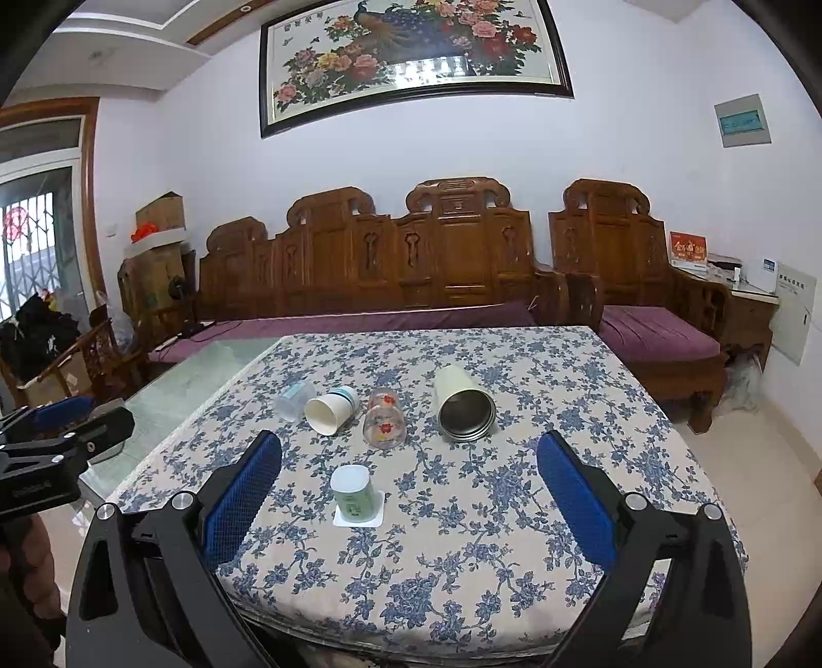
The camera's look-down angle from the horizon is 21°.
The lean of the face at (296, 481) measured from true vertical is 90°.
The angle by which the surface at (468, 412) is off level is 77°.
